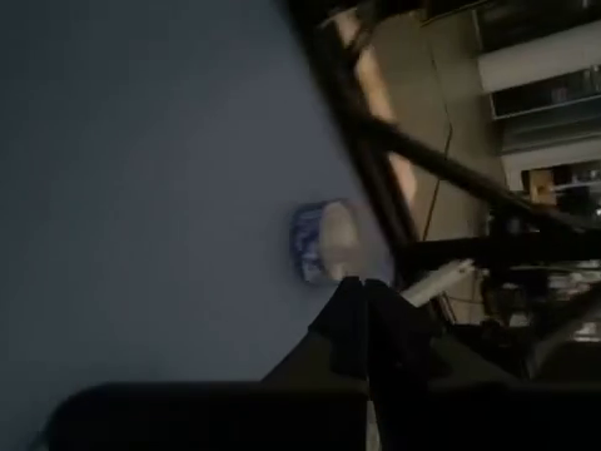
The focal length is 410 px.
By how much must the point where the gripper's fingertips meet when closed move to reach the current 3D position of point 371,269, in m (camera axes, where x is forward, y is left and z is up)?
(0.403, -0.072, -0.037)

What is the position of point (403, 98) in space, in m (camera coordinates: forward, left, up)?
(3.253, -0.846, 1.036)

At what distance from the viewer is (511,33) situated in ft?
14.905

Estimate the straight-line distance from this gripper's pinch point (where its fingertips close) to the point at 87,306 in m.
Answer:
0.175

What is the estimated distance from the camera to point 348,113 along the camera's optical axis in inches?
18.36

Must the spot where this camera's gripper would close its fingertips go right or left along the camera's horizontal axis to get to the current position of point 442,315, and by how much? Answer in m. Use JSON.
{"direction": "right", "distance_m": 0.230}

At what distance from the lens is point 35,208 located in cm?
20.8

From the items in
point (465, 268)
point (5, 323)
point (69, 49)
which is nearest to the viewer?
point (5, 323)

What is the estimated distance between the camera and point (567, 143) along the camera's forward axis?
4529 mm

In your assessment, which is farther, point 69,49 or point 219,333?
point 219,333

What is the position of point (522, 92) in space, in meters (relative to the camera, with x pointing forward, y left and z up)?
(4.649, -2.665, 1.601)

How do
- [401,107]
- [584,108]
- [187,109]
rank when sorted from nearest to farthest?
[187,109], [401,107], [584,108]

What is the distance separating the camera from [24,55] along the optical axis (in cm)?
21.2

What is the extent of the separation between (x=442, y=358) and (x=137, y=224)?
0.225 meters

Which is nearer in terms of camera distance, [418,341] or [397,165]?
[418,341]

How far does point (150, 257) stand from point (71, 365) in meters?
0.071

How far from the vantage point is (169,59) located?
0.286m

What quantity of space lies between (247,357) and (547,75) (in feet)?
17.573

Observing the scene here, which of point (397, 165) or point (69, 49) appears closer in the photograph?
point (69, 49)

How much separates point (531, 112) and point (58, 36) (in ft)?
17.903

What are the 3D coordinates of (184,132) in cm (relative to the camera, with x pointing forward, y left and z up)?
(29.0, 8.0, 6.5)

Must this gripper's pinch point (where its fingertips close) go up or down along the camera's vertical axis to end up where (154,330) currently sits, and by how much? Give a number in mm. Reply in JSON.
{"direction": "down", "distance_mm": 44}

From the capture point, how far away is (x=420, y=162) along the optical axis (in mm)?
470

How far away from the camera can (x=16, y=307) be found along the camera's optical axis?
0.196 meters

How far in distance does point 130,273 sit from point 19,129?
0.301 ft

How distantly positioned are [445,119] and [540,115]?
4.724 ft

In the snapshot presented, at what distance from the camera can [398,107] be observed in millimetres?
3134
